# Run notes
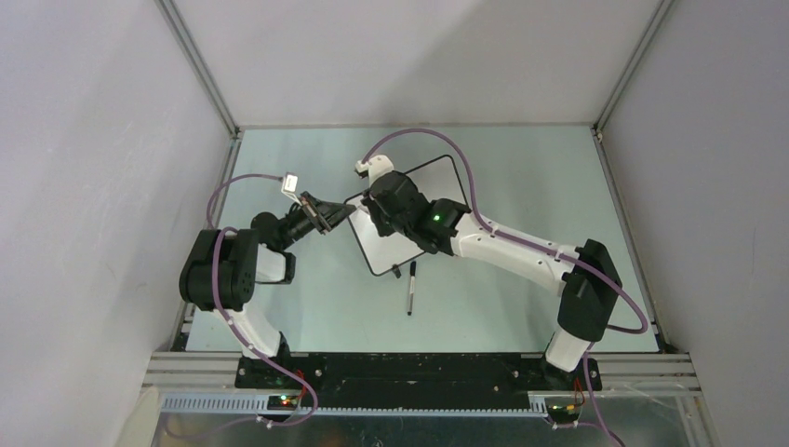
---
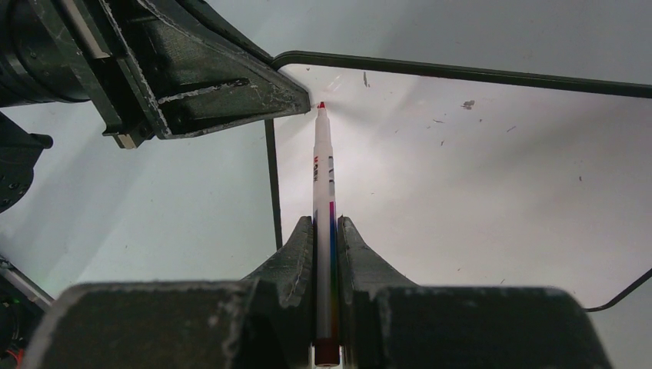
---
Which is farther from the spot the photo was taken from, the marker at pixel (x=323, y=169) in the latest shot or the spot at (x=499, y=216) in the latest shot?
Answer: Comparing the spot at (x=499, y=216) in the latest shot and the marker at pixel (x=323, y=169) in the latest shot, the more distant object is the spot at (x=499, y=216) in the latest shot.
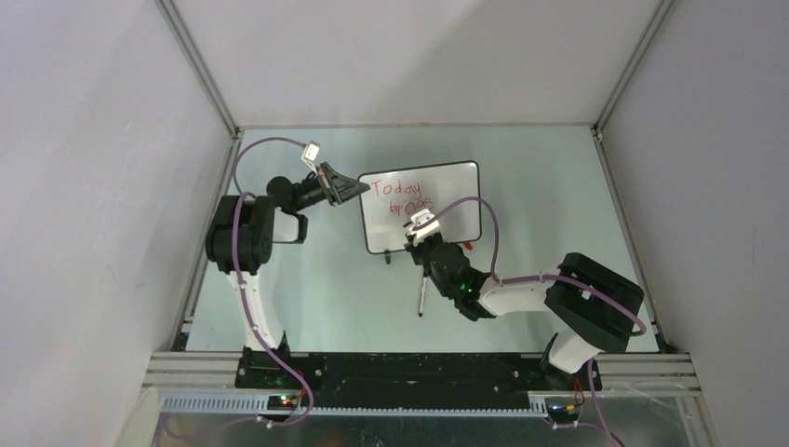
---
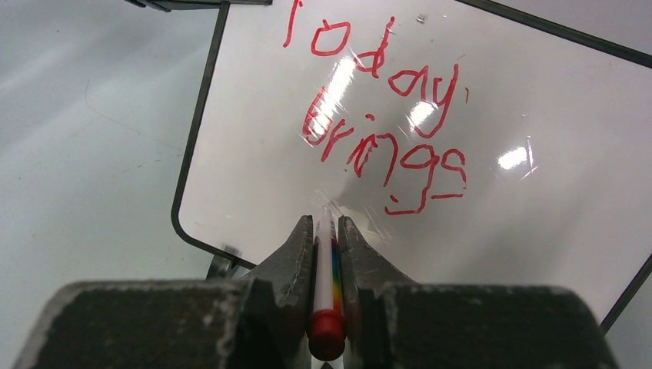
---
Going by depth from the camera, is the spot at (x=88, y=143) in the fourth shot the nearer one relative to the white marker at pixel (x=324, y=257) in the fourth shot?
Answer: No.
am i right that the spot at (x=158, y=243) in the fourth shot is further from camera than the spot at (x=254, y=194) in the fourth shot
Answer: Yes.
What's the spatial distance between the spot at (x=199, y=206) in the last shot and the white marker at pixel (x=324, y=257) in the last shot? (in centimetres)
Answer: The spot at (x=199, y=206) in the last shot and the white marker at pixel (x=324, y=257) in the last shot are 15.4 cm apart.
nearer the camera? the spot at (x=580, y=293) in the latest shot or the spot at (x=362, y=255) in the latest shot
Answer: Measured from the camera, the closer of the spot at (x=580, y=293) in the latest shot and the spot at (x=362, y=255) in the latest shot is the spot at (x=362, y=255) in the latest shot.
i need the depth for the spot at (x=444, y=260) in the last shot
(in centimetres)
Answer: In camera coordinates, the spot at (x=444, y=260) in the last shot has a depth of 21.4 cm.
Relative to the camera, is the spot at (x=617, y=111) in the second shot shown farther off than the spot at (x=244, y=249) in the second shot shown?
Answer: No.
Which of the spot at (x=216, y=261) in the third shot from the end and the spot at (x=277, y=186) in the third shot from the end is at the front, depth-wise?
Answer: Between the spot at (x=216, y=261) in the third shot from the end and the spot at (x=277, y=186) in the third shot from the end, the one closer to the camera is the spot at (x=277, y=186) in the third shot from the end.
